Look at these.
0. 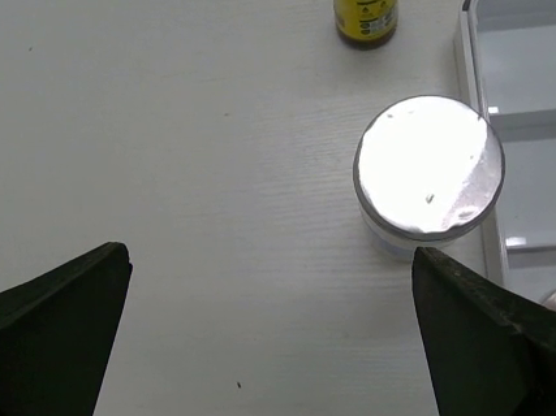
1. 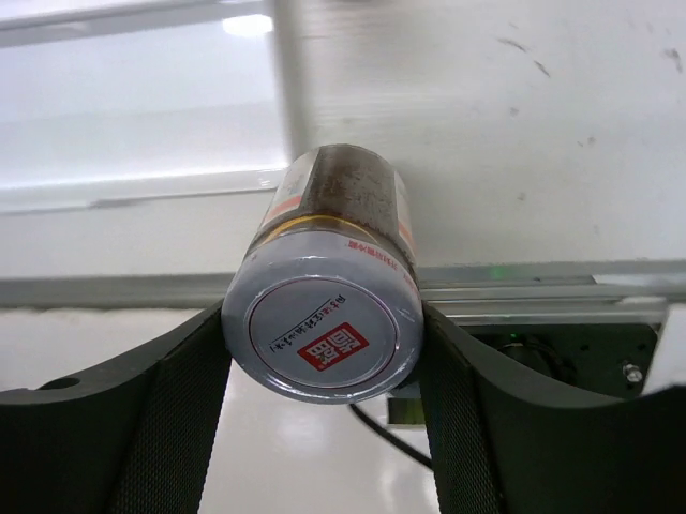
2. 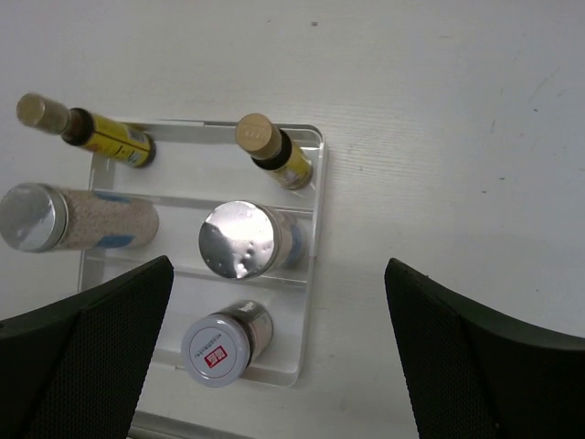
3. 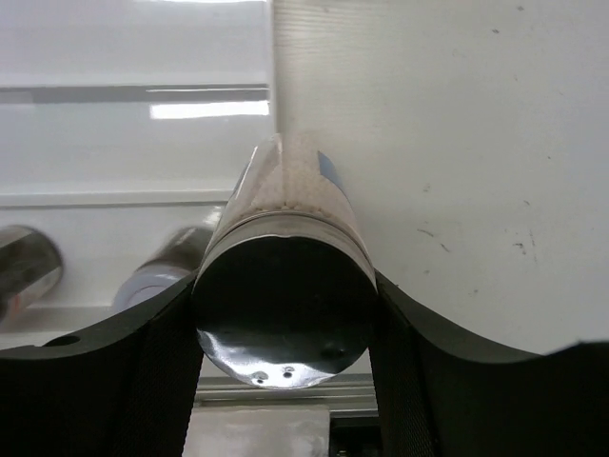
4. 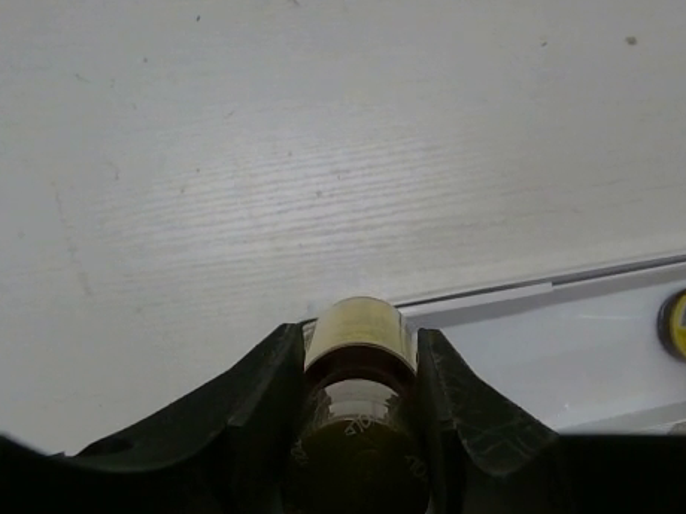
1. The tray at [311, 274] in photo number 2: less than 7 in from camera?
no
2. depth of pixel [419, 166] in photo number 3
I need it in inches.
11.9 in
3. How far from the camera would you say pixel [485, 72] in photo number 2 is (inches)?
14.7 in
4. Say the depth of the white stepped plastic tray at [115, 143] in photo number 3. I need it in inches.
11.3 in
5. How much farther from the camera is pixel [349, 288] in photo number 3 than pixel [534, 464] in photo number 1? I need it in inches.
2.1 in
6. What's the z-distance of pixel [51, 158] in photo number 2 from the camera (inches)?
18.7 in
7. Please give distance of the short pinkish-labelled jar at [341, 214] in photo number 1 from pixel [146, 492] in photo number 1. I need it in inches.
3.3 in
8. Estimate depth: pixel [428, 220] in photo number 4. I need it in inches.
13.0 in
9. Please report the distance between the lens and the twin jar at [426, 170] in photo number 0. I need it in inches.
7.7 in
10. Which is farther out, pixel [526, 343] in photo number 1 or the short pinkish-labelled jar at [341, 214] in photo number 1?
pixel [526, 343] in photo number 1
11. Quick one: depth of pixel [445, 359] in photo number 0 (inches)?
4.6 in
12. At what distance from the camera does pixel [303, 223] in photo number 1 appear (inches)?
4.8 in
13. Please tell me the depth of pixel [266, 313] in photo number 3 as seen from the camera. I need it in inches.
4.5 in
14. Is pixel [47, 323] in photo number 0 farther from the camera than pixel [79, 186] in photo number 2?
no
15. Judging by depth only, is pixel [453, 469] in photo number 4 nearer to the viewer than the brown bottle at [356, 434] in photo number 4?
yes
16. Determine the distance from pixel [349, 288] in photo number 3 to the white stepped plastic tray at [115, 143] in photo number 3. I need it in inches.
9.9 in
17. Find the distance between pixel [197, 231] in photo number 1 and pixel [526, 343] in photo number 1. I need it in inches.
10.2 in
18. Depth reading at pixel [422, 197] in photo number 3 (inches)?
12.2 in
